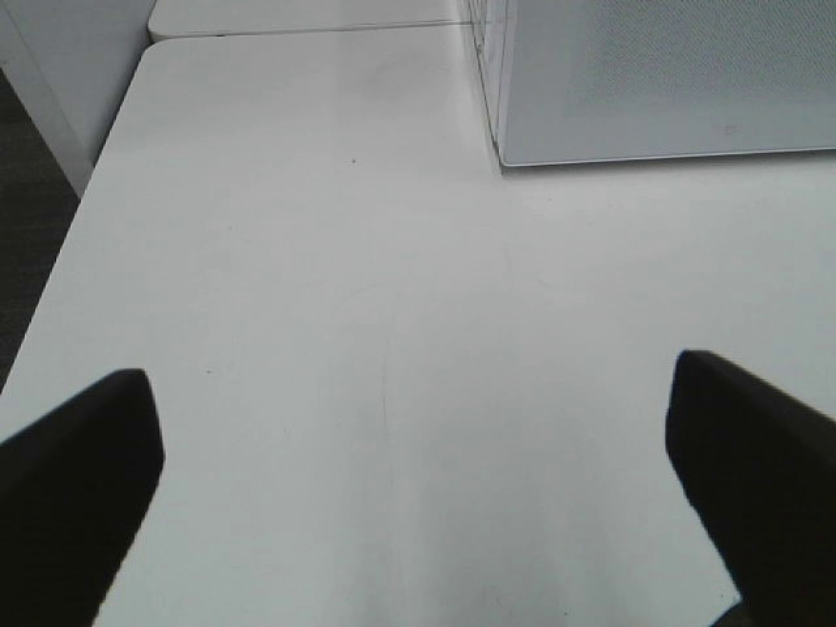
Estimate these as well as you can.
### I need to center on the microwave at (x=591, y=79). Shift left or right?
Right for the microwave at (x=591, y=79).

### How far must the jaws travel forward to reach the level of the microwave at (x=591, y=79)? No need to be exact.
It's 0.38 metres.

